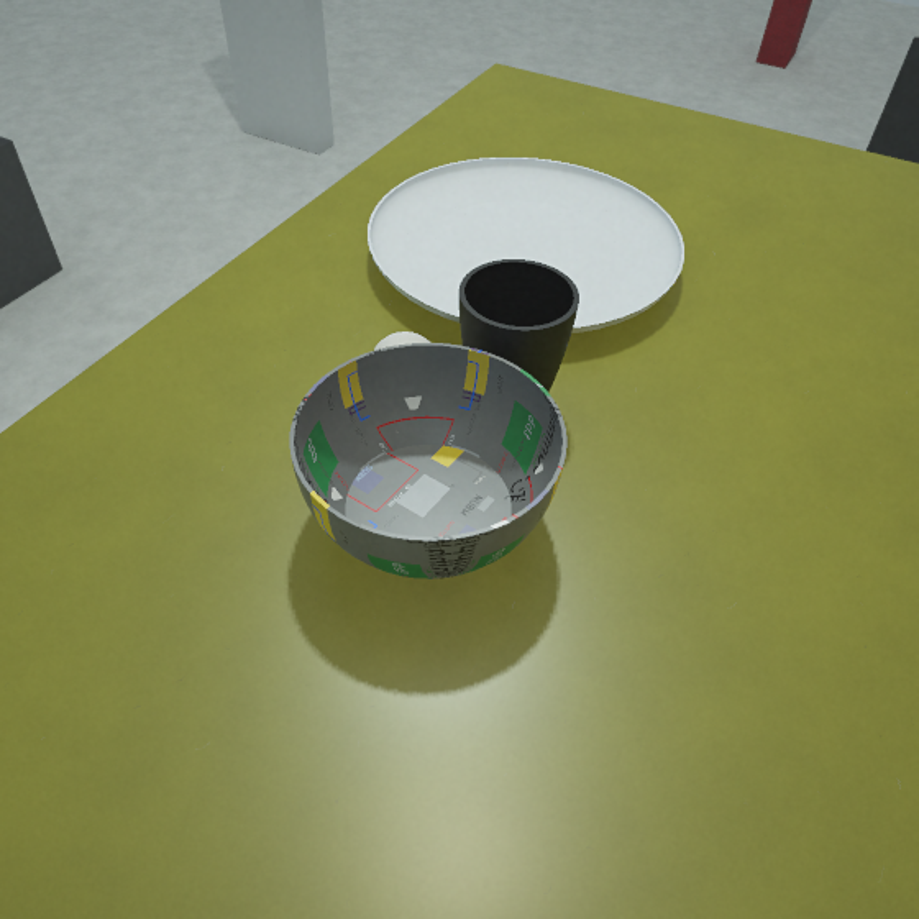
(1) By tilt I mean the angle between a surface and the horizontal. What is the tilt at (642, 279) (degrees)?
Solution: roughly 15°
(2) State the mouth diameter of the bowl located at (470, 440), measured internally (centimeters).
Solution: roughly 11.9 cm
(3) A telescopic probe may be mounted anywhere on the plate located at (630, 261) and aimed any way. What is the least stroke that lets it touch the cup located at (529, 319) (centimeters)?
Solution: roughly 1.3 cm
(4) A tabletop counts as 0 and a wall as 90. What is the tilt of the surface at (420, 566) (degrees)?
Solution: roughly 76°
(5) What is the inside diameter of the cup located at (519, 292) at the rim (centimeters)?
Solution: roughly 5.6 cm
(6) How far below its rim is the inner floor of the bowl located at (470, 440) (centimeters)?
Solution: roughly 5.2 cm
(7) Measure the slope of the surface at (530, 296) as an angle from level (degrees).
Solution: roughly 84°
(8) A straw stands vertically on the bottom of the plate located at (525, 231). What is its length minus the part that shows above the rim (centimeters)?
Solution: roughly 1.7 cm
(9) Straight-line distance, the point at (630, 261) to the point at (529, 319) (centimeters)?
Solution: roughly 14.4 cm
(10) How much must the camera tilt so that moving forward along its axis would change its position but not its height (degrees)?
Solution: roughly 47°
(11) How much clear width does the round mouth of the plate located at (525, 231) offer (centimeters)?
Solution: roughly 21.2 cm
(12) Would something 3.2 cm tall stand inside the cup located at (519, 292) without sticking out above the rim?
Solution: yes
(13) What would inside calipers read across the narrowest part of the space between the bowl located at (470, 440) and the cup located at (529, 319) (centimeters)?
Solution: roughly 0.7 cm
